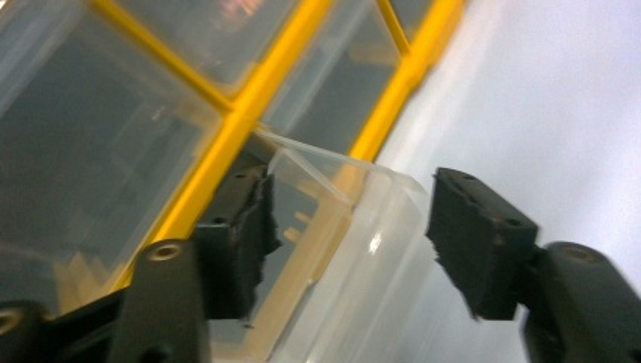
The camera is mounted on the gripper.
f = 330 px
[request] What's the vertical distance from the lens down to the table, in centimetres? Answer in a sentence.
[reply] The camera is 20.0 centimetres above the table.
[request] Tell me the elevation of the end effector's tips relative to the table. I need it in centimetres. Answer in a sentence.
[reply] To bring its tips level with the table, the hand must descend 10.9 centimetres.
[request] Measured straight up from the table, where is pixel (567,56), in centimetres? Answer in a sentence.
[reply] Measured up from the table, pixel (567,56) is at 0.0 centimetres.
